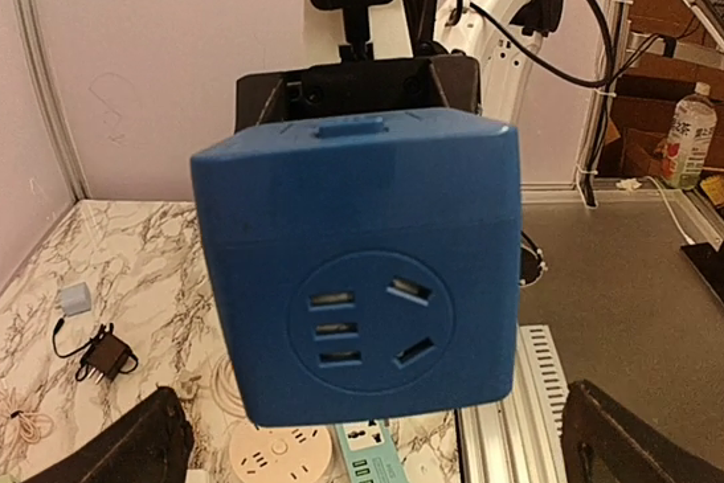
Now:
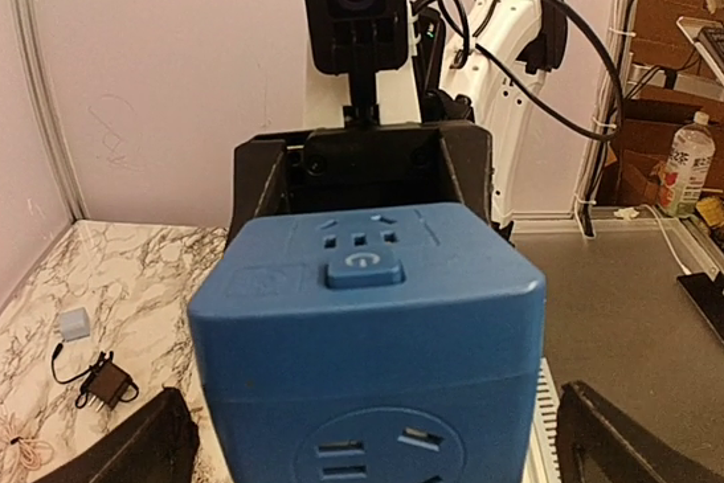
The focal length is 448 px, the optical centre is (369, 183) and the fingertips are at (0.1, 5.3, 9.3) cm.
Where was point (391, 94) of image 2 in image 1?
[383, 34]
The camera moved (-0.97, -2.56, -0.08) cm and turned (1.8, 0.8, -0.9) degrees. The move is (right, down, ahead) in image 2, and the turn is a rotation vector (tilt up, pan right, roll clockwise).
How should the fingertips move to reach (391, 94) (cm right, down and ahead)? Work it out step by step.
Match in image 1: (383, 34)
Lens distortion: too large to triangulate
Estimated depth ≈ 17.8 cm
Right of the camera = (x − centre x) × depth / focal length = (391 − 369) × 17.8 / 448 = 0.9 cm
Down from the camera = (y − centre y) × depth / focal length = (94 − 183) × 17.8 / 448 = -3.5 cm
Offset = (right, down, depth) − fingertips = (0.9, -3.5, 17.8) − (0.1, 5.3, 9.3) = (0.8, -8.8, 8.5) cm
Between the fingers? no
